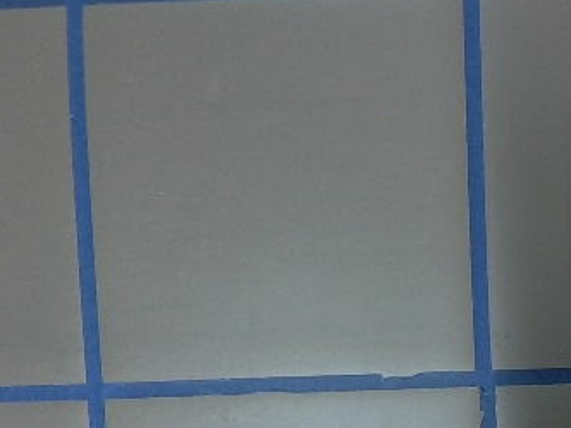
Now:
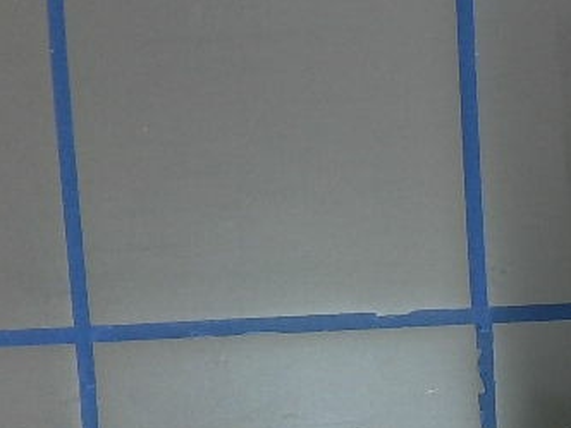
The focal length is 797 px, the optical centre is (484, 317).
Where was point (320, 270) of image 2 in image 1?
[329, 332]
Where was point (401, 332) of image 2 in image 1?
[407, 394]
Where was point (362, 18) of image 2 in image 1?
[374, 89]
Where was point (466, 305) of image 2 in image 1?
[470, 368]
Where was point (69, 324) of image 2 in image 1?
[82, 380]
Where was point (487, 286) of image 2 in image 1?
[491, 350]
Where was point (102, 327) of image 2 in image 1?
[114, 384]
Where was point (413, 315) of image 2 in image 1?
[419, 377]
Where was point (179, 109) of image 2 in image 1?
[195, 174]
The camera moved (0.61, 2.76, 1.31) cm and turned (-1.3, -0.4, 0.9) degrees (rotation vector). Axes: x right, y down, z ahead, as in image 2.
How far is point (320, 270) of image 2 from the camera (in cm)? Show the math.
Same point in image 1: (329, 332)
Lens distortion: small
Corrected for the turn = (329, 332) rotated by (1.3, 0.4, -0.9) degrees = (335, 316)
Parallax in y = 316 - 270 = 46 px
Pixels from centre = 316 - 317 = -1 px
Depth = (focal length * move down - pixels from centre * move ahead) / parallax = (797 * 2.76 - (-1) * 1.31) / 46 = (2199.72 - (-1.31)) / 46 = 2201.03 / 46 = 47.8 cm
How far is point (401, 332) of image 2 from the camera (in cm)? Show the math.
Same point in image 1: (407, 394)
Lens distortion: small
Corrected for the turn = (407, 394) rotated by (1.3, 0.4, -0.9) degrees = (414, 377)
Parallax in y = 377 - 332 = 45 px
Pixels from centre = 377 - 317 = 60 px
Depth = (focal length * move down - pixels from centre * move ahead) / parallax = (797 * 2.76 - 60 * 1.31) / 45 = (2199.72 - 78.6) / 45 = 2121.12 / 45 = 47.1 cm
